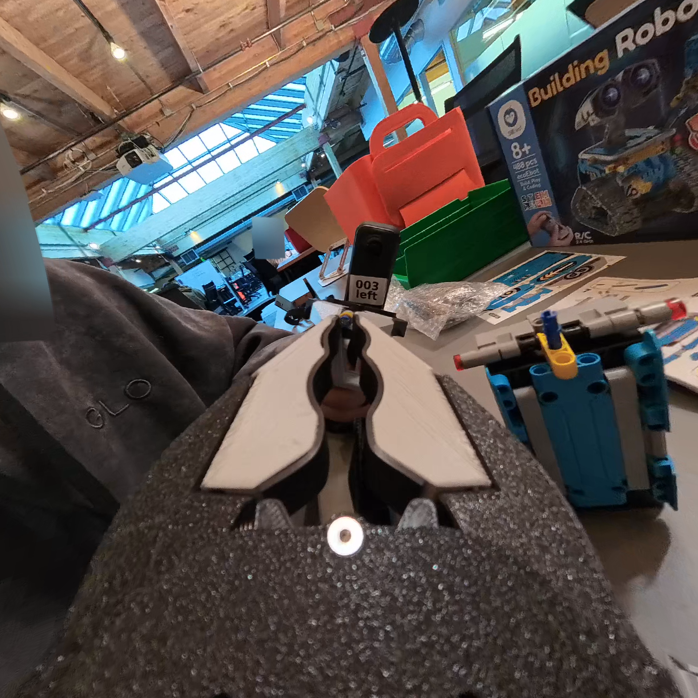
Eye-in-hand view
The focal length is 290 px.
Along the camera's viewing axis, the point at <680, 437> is 7 inches out.
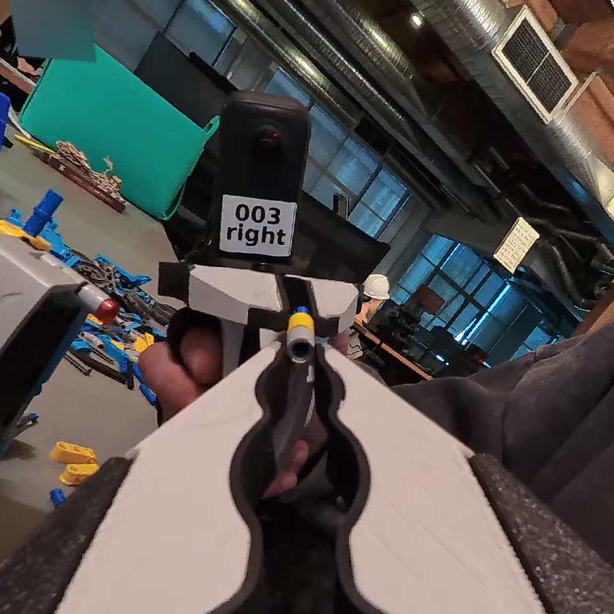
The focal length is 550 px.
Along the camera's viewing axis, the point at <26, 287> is 6 inches out.
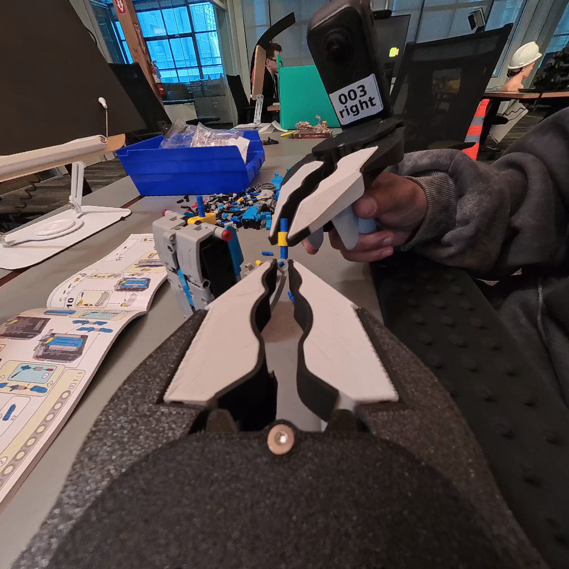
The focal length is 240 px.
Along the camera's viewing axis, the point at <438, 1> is 187 inches out.
